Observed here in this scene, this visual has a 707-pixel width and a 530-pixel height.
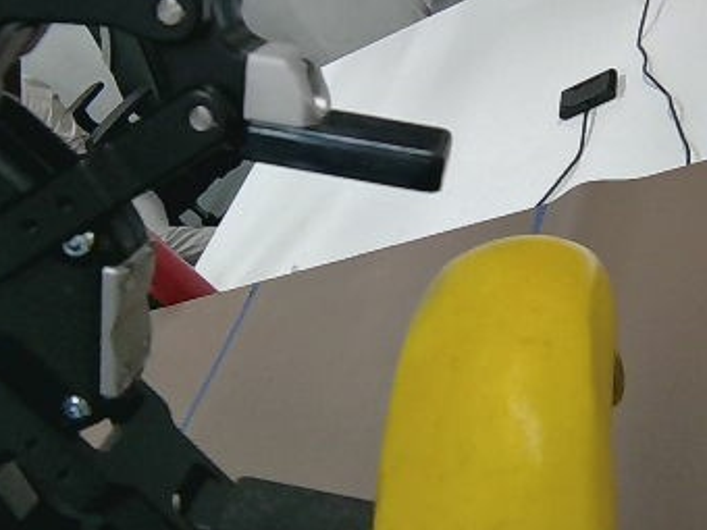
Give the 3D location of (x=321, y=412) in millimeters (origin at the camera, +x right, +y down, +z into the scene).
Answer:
(-29, 134, 877)

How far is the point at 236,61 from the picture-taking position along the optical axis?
196 millimetres

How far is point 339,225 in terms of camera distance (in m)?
1.344

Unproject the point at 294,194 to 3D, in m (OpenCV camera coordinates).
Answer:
(-0.093, -0.112, 1.517)

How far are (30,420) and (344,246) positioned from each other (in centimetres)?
106.0

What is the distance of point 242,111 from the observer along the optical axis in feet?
0.650

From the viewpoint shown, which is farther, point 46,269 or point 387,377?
point 387,377

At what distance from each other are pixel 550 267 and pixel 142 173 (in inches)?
3.59

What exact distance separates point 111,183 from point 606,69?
1.033 metres

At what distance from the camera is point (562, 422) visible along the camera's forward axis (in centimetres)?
14.0

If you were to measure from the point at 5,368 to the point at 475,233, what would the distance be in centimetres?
69.9

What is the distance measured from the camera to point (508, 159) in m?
1.163

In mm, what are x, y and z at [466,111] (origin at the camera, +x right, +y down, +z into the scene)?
(157, -214, 1319)

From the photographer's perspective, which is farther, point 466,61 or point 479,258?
point 466,61

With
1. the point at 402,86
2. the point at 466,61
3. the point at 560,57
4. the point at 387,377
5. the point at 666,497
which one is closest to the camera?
the point at 666,497

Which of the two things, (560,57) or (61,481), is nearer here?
(61,481)

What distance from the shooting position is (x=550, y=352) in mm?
147

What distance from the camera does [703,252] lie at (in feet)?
2.261

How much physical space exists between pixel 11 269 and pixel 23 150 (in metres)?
0.027

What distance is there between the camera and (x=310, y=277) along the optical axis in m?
1.059

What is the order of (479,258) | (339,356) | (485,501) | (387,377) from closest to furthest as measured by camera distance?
(485,501)
(479,258)
(387,377)
(339,356)

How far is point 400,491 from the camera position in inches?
5.68

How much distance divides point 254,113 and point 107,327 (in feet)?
0.210
